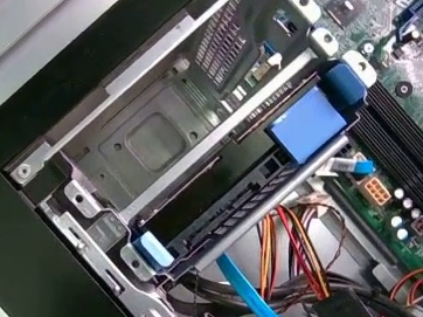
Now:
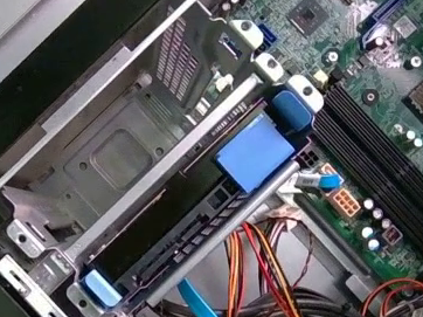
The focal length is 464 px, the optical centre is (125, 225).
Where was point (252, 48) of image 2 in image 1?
[309, 23]
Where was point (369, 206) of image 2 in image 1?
[400, 195]
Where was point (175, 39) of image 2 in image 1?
[224, 19]
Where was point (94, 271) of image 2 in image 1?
[147, 233]
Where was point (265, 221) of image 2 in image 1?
[296, 207]
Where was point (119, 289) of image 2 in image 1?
[171, 251]
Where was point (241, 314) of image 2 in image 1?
[274, 293]
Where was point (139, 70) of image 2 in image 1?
[178, 55]
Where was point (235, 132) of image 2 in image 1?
[289, 104]
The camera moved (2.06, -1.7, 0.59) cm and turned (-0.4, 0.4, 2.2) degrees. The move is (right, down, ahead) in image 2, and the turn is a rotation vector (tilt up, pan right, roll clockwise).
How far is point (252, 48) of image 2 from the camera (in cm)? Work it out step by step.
In image 1: (309, 23)
Lens distortion: small
Corrected for the turn = (309, 23) rotated by (0.4, -0.4, -2.2) degrees = (298, 13)
Disparity in x = 298 - 252 = 46 px
Pixels from centre = 298 - 125 = 173 px
Depth = (focal length * move right - pixels from centre * move ahead) / disparity = (464 * 2.06 - 173 * 0.59) / 46 = (955.84 - 102.07) / 46 = 853.77 / 46 = 18.6 cm
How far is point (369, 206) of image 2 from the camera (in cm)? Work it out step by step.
In image 1: (400, 195)
Lens distortion: small
Corrected for the turn = (400, 195) rotated by (0.4, -0.4, -2.2) degrees = (394, 181)
Disparity in x = 394 - 369 = 25 px
Pixels from centre = 394 - 125 = 269 px
Depth = (focal length * move right - pixels from centre * move ahead) / disparity = (464 * 2.06 - 269 * 0.59) / 25 = (955.84 - 158.71) / 25 = 797.13 / 25 = 31.9 cm
